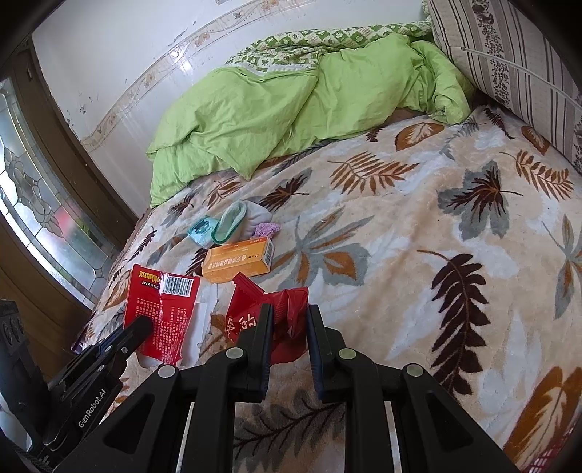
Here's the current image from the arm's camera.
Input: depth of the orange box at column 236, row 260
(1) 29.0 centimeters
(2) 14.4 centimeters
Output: 1
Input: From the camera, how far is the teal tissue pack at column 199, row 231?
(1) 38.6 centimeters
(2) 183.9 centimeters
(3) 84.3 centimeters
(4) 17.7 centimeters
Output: 1
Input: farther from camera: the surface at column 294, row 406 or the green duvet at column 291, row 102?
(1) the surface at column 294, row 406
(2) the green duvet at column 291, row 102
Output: 2
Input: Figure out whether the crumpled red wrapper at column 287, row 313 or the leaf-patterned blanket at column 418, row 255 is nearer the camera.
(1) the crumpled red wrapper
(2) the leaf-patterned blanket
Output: 1
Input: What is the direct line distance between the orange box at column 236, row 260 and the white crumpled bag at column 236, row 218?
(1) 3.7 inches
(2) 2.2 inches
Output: 2
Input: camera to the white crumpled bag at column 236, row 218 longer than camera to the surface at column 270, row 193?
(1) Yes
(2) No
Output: 2
